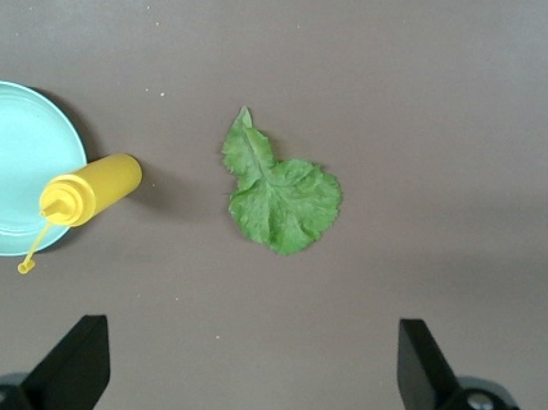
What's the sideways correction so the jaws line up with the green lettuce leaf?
right 0.009 meters
